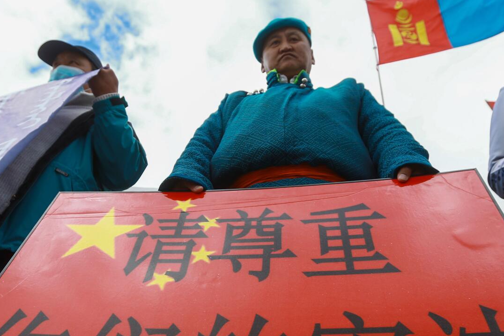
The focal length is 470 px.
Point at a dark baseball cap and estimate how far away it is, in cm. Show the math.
Position in the image: (62, 47)
Edges: (37, 49), (97, 56)
Size in the image = sqrt((97 - 37)^2 + (56 - 49)^2) = 60 px
Physical size ≈ 21.8 cm
Distance from the camera = focal length * physical size / size in the image = 470 * 21.8 / 60 = 170.8 cm
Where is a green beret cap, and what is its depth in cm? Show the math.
Position in the image: (278, 26)
Edges: (252, 45), (302, 22)
Size in the image = sqrt((302 - 252)^2 + (45 - 22)^2) = 55 px
Physical size ≈ 17.1 cm
Distance from the camera = focal length * physical size / size in the image = 470 * 17.1 / 55 = 146.1 cm
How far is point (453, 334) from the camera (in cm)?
67.8
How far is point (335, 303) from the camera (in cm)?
74.5
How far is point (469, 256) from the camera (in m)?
0.76
